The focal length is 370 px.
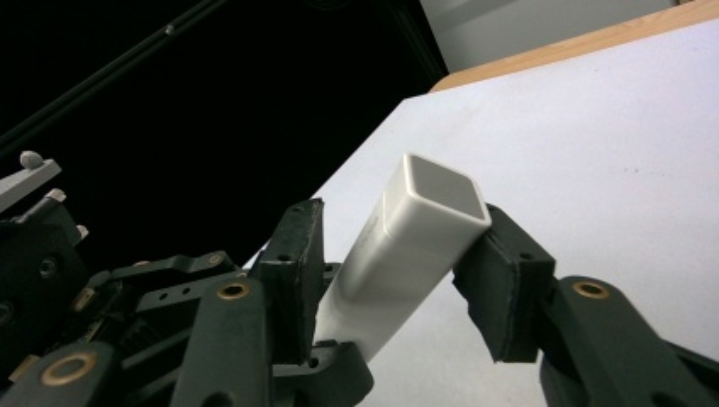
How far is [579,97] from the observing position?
1.046 ft

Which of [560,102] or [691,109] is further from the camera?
[560,102]

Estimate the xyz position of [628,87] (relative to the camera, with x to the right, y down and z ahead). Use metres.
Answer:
(0.213, -0.091, 0.289)

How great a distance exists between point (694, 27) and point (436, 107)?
0.262 m

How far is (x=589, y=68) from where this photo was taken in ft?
1.124

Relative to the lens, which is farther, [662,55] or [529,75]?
[529,75]

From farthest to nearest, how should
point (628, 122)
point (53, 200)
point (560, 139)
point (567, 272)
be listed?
point (560, 139)
point (628, 122)
point (567, 272)
point (53, 200)

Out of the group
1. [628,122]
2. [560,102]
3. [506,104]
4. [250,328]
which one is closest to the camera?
[250,328]

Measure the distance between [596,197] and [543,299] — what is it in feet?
0.638

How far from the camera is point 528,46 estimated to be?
4.814 feet

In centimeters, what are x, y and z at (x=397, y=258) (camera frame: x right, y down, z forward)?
(1.0, 1.5, 10.0)

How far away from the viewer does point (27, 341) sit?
0.402ft

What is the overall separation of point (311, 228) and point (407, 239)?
23 mm

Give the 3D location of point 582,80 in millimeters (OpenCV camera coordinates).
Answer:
(204, -112, 334)

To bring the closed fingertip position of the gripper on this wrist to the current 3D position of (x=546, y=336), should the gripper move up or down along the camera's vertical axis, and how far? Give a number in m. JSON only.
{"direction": "down", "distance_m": 0.018}

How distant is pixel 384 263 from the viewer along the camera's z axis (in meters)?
0.100

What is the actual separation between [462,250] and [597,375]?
36 millimetres

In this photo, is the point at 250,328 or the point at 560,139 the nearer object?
the point at 250,328

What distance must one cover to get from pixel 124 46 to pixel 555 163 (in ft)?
3.584

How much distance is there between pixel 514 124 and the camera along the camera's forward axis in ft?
1.145

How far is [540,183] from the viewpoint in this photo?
10.52 inches

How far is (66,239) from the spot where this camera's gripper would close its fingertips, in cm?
12.1

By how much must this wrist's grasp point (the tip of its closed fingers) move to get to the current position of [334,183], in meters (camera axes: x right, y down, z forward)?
(-0.042, -0.033, 0.399)

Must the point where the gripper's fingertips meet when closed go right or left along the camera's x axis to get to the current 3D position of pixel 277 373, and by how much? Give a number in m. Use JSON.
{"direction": "left", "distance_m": 0.031}

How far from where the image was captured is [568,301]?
0.209ft

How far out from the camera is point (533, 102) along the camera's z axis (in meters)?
0.359

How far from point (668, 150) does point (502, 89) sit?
0.223 metres
